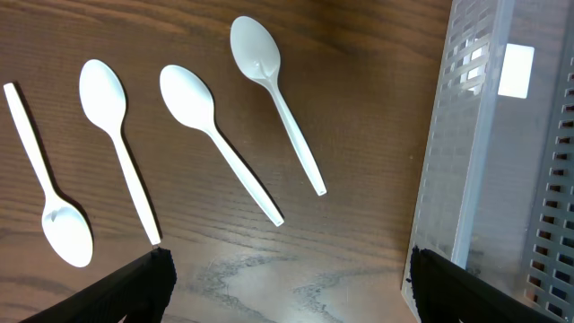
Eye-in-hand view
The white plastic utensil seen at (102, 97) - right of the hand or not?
nope

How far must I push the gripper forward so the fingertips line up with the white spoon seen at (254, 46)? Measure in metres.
Looks like 0.196 metres.

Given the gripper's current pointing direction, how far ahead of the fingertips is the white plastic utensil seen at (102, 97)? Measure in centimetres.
The white plastic utensil seen at (102, 97) is 17.6 centimetres ahead.

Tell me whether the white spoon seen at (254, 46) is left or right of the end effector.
Left!

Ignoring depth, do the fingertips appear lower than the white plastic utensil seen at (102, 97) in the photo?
Yep.

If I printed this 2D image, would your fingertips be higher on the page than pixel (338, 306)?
Yep.

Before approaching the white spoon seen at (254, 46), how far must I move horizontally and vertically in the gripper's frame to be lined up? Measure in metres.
The sideways and vertical offset from the gripper's axis to the white spoon seen at (254, 46) is 0.030 metres to the left and 0.052 metres up.

